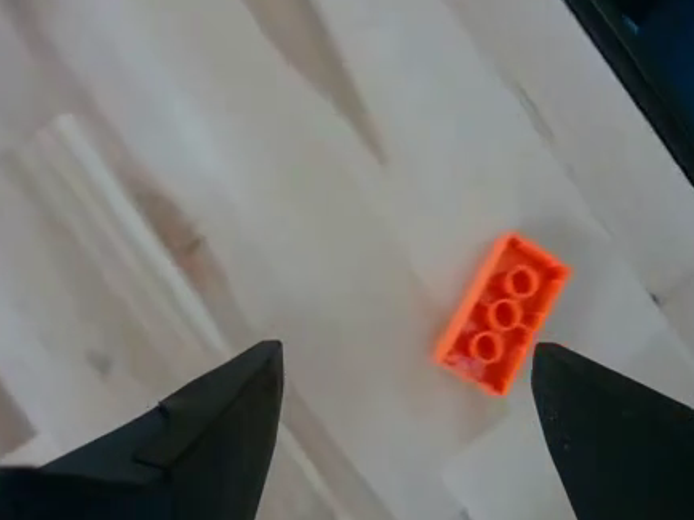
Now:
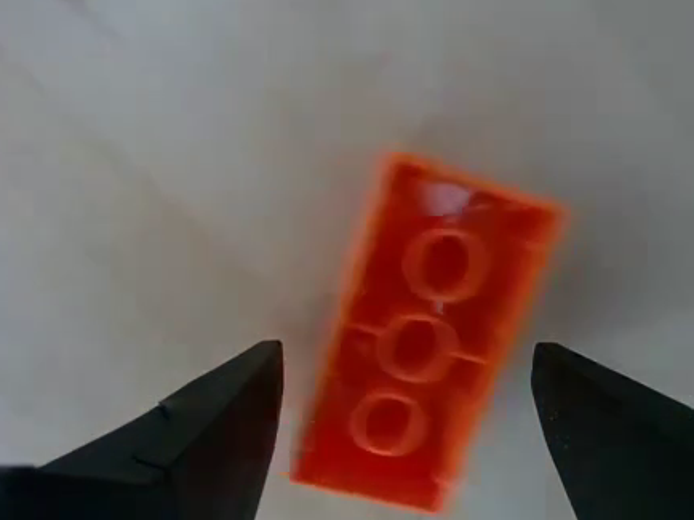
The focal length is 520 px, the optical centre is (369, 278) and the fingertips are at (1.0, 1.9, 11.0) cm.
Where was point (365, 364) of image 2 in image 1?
[481, 319]
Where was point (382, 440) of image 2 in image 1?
[484, 355]
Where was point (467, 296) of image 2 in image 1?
[529, 295]
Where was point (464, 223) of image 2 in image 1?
[534, 262]
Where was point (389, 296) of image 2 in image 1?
[496, 292]
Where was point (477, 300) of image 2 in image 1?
[533, 298]
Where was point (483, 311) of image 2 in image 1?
[535, 303]
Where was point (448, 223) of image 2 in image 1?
[527, 260]
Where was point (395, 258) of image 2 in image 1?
[501, 277]
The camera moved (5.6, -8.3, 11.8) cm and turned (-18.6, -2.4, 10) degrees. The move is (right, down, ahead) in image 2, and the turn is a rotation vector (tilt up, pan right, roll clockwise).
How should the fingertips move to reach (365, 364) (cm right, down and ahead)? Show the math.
In image 1: (481, 319)
Lens distortion: small
Without the rotation = (481, 319) rotated by (18.6, 2.4, -10) degrees = (499, 124)
Disparity in y = 124 − 364 = -240 px
Pixels from centre = 124 − 278 = -154 px
Depth = (focal length × move down − pixels from centre × move ahead) ÷ disparity = (520 × (-8.3) − (-154) × 11.8) ÷ (-240) = (-4316 − (-1817.2)) ÷ (-240) = -2498.8 ÷ (-240) = 10.4 cm
Right of the camera = (x − centre x) × depth ÷ focal length = (365 − 369) × 10.4 ÷ 520 = -0.1 cm
Down from the camera = (y − centre y) × depth ÷ focal length = (364 − 278) × 10.4 ÷ 520 = 1.7 cm
From the fingertips = (right, down, depth) − fingertips = (-0.1, 1.7, 10.4) − (1.0, 1.9, 11.0) = (-1.1, -0.2, -0.6) cm
Would the fingertips close on that exact spot? yes
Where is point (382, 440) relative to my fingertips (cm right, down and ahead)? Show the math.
In image 1: (484, 355)
Lens distortion: small
Without the rotation = (484, 355) rotated by (18.6, 2.4, -10) degrees = (506, 162)
Disparity in y = 162 − 440 = -278 px
Pixels from centre = 162 − 278 = -116 px
Depth = (focal length × move down − pixels from centre × move ahead) ÷ disparity = (520 × (-8.3) − (-116) × 11.8) ÷ (-278) = (-4316 − (-1368.8)) ÷ (-278) = -2947.2 ÷ (-278) = 10.6 cm
Right of the camera = (x − centre x) × depth ÷ focal length = (382 − 369) × 10.6 ÷ 520 = 0.3 cm
Down from the camera = (y − centre y) × depth ÷ focal length = (440 − 278) × 10.6 ÷ 520 = 3.3 cm
From the fingertips = (right, down, depth) − fingertips = (0.3, 3.3, 10.6) − (1.0, 1.9, 11.0) = (-0.7, 1.4, -0.4) cm
Would the fingertips close on that exact spot? maybe
